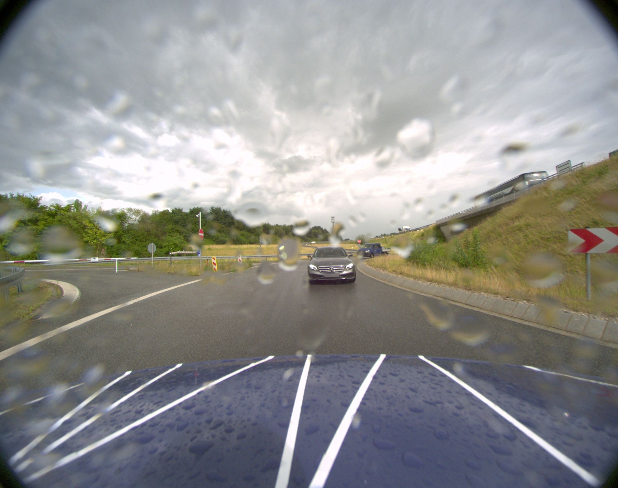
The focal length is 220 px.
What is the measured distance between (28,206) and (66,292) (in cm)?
3333

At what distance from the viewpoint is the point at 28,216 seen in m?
27.0

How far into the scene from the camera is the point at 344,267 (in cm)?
821

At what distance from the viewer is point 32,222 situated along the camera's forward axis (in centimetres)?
2729

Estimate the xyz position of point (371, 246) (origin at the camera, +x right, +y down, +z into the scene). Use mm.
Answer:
(7971, 48, 28424)

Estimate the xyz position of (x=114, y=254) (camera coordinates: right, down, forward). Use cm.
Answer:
(-2656, 108, 2940)

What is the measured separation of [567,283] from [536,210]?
9.60 meters

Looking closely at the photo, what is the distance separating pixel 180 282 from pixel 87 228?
97.2ft

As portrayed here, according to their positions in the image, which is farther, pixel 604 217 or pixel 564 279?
pixel 604 217

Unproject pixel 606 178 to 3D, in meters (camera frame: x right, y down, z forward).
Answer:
(14.64, -3.37, 10.73)

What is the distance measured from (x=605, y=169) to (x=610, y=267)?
9.52m

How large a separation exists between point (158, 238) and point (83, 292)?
33.2 m

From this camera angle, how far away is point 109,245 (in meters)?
29.5

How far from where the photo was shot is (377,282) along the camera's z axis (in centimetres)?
908

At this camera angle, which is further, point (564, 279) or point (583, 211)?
point (583, 211)

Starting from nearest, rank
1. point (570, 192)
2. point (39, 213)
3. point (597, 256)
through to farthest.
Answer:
point (597, 256) → point (570, 192) → point (39, 213)

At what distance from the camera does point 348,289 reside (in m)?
7.78

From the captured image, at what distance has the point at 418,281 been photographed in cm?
800

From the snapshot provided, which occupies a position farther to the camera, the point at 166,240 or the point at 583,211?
the point at 166,240

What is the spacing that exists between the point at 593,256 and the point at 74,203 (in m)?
49.0

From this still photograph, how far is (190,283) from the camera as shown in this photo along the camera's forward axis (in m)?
10.1

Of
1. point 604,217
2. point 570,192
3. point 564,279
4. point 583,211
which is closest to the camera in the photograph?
point 564,279

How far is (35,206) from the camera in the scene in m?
27.6
